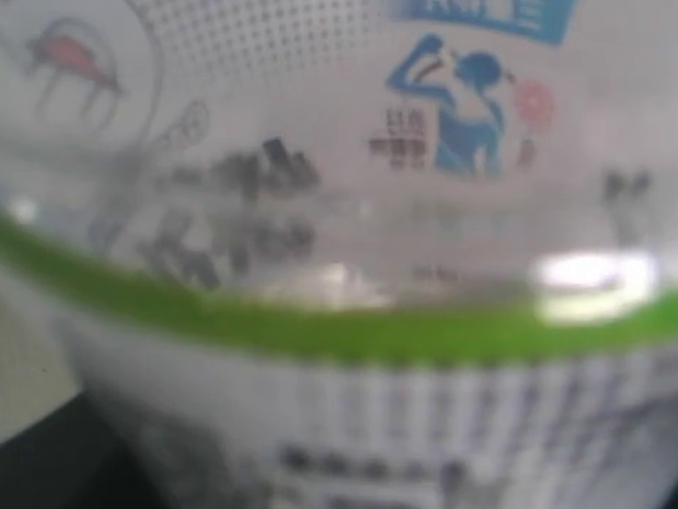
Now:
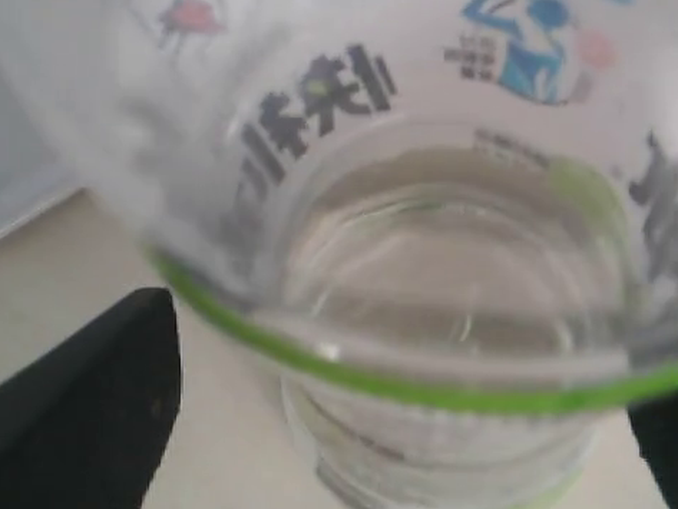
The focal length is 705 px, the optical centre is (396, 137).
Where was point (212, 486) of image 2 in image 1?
out of view
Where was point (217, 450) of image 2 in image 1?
out of view
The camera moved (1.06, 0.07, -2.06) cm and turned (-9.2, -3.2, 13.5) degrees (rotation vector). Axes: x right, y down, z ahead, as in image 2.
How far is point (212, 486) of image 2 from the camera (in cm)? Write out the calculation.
Same point in image 1: out of view, so can't triangulate
Depth ~ 17.9 cm
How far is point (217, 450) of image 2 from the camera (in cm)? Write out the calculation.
Same point in image 1: out of view, so can't triangulate
Depth ~ 18.3 cm
